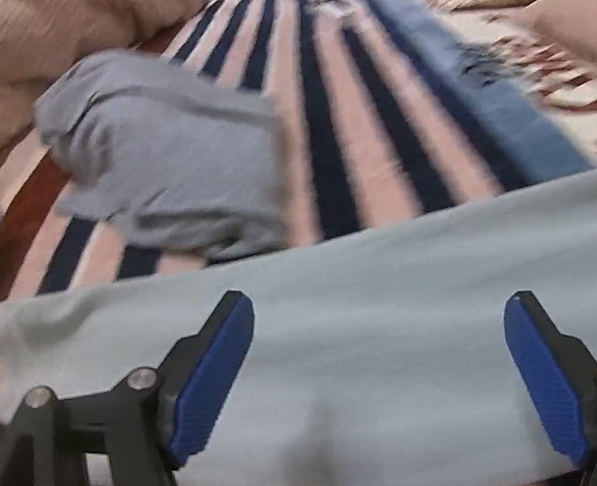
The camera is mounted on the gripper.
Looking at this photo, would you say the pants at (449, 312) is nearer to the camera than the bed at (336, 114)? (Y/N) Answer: Y
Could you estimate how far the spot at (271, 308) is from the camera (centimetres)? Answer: 19.8 centimetres
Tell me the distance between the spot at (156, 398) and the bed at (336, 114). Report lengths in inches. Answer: 13.1 inches
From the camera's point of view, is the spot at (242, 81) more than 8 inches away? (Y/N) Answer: Y
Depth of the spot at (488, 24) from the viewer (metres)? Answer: 0.504 metres
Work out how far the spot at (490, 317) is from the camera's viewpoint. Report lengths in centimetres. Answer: 16.6 centimetres
